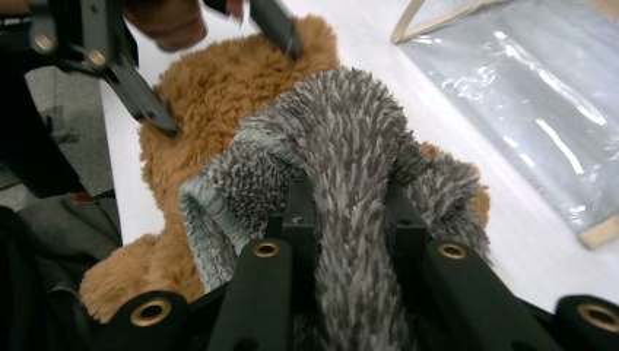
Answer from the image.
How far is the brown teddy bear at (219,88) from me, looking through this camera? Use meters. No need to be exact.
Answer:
around 0.17 m
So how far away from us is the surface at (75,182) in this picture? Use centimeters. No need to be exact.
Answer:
around 49 cm
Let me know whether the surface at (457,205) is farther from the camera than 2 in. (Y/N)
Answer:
Y
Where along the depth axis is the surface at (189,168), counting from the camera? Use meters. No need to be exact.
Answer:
around 0.16 m
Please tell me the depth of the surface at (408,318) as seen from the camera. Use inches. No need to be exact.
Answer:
around 3 in
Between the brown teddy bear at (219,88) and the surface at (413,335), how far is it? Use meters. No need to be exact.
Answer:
around 0.15 m
